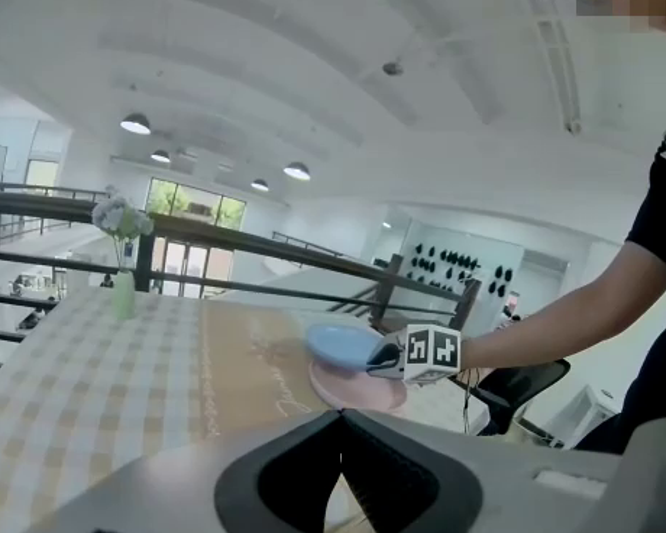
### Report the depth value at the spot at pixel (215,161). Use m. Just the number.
5.3

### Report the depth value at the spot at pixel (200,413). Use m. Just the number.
0.3

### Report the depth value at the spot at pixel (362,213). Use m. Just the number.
4.9

